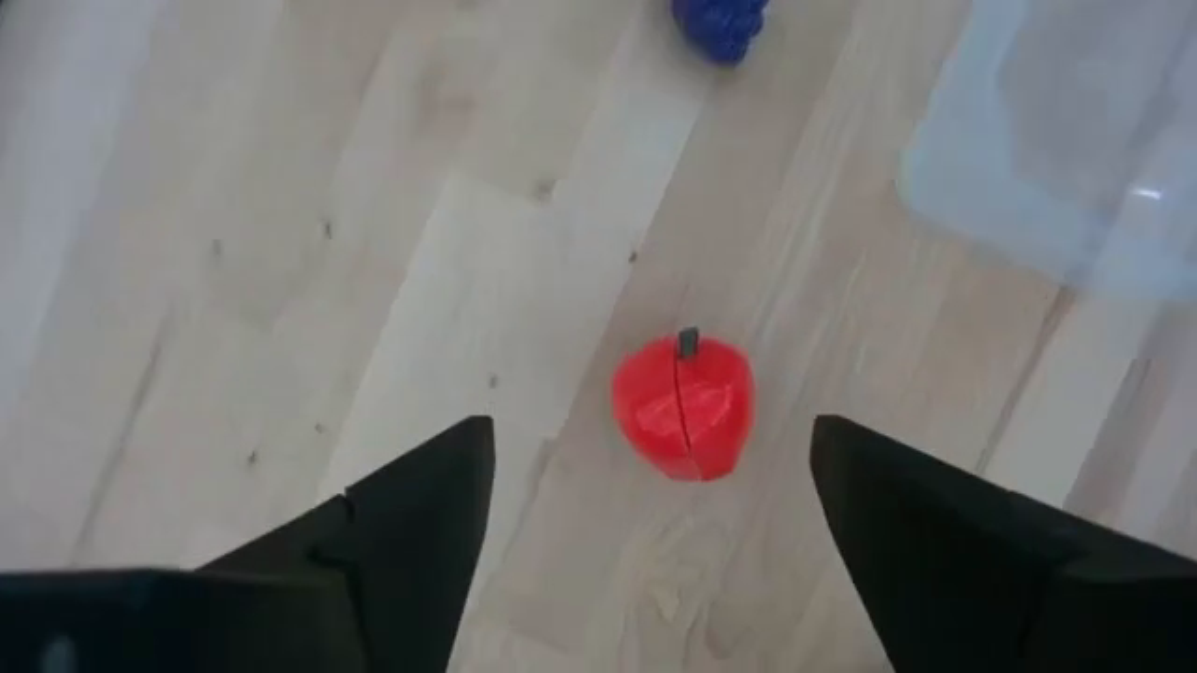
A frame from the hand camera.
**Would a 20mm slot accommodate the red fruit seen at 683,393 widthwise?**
no

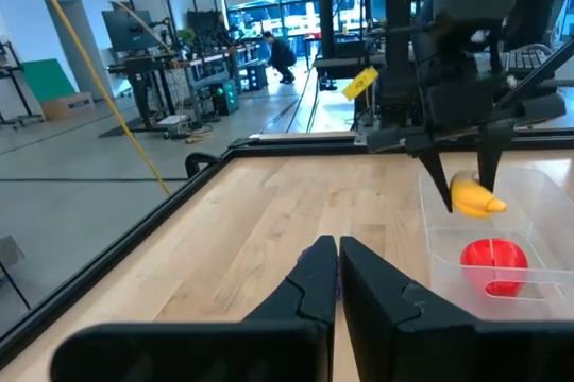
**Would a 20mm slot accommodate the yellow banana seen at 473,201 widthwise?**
no

